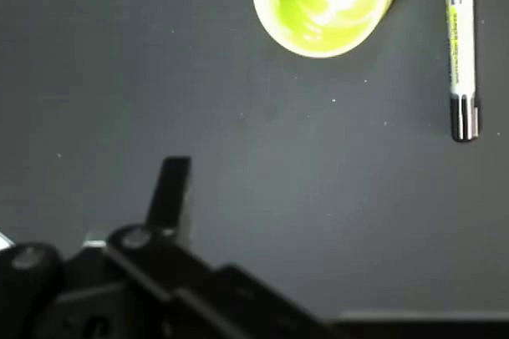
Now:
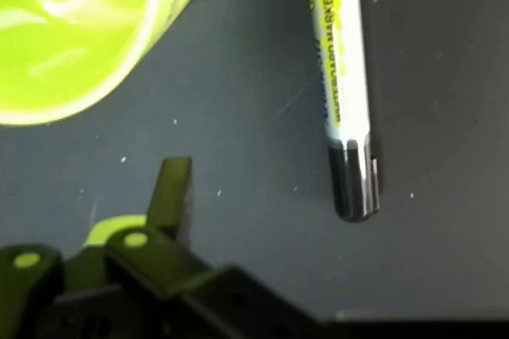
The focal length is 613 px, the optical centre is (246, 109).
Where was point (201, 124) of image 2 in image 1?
[380, 84]
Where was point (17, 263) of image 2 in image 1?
on the gripper
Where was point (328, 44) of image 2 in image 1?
[455, 42]
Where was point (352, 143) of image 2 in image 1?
[464, 96]
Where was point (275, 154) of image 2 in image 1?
[420, 104]
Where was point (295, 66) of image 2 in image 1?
[436, 54]
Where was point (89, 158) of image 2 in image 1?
[316, 99]
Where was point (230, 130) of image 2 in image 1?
[396, 88]
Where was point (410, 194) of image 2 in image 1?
[498, 133]
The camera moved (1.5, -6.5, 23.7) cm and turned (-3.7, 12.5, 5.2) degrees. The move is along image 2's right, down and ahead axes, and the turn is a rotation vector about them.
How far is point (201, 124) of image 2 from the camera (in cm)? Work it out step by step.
In image 1: (380, 84)
Lens distortion: small
Without the rotation = (380, 84) rotated by (3.7, -12.5, -5.2) degrees = (240, 39)
Disparity in y = 39 - 124 = -85 px
Pixels from centre = 39 - 109 = -70 px
Depth = (focal length * move down - pixels from centre * move ahead) / disparity = (613 * (-6.5) - (-70) * 23.7) / (-85) = (-3984.5 - (-1659)) / (-85) = -2325.5 / (-85) = 27.4 cm
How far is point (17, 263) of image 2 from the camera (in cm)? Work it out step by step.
In image 1: it moves with the camera, so can't triangulate
Depth by eye ~ 10.4 cm
